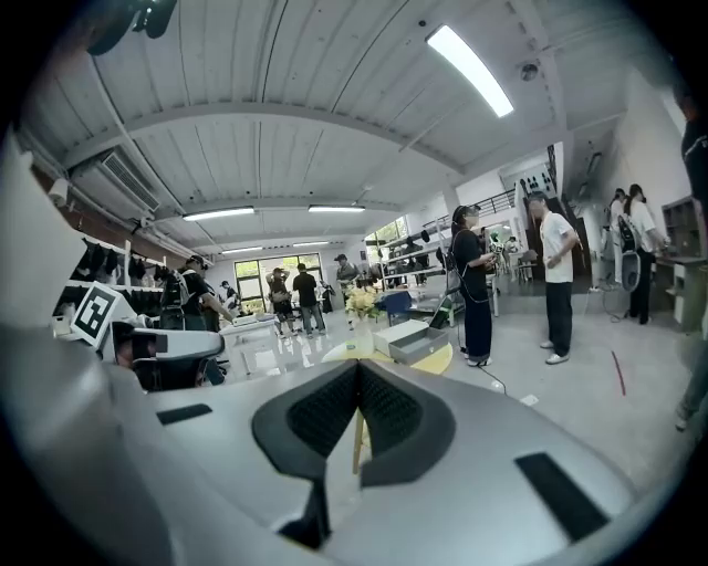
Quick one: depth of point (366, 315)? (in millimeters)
That's 669 mm.
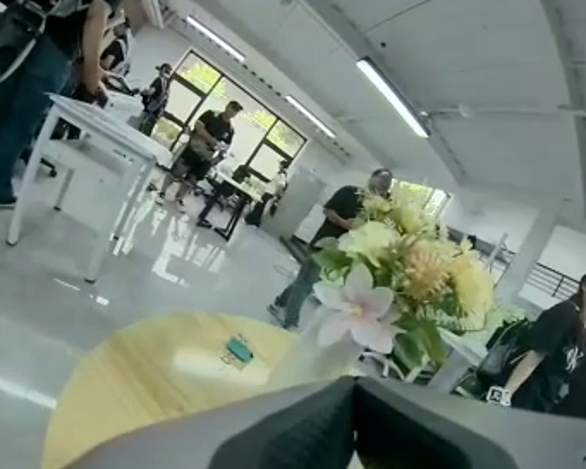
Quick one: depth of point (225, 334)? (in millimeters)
That's 416 mm.
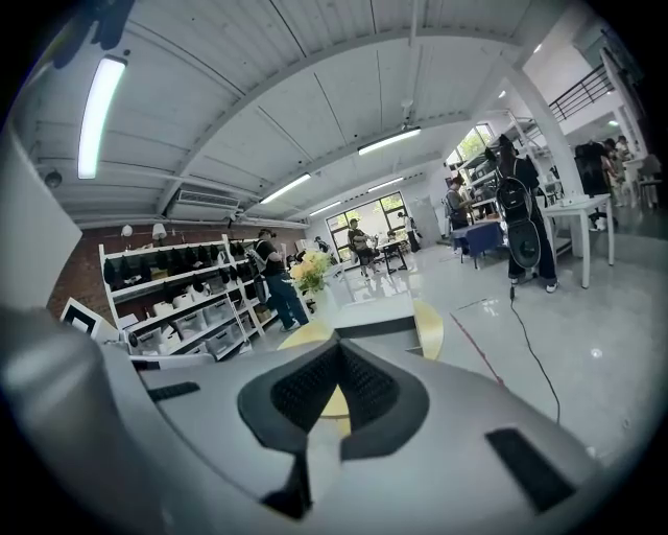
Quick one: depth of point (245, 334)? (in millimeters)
That's 2195 mm.
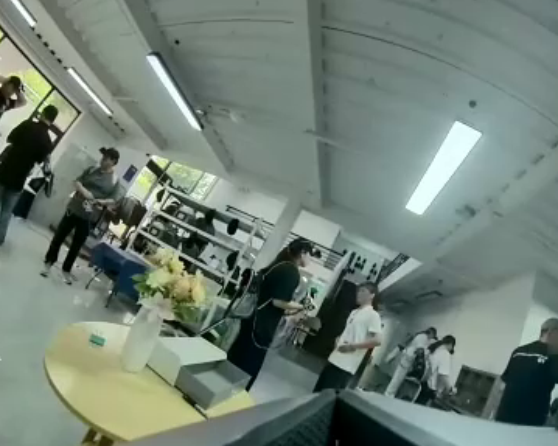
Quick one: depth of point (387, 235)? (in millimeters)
That's 3424 mm.
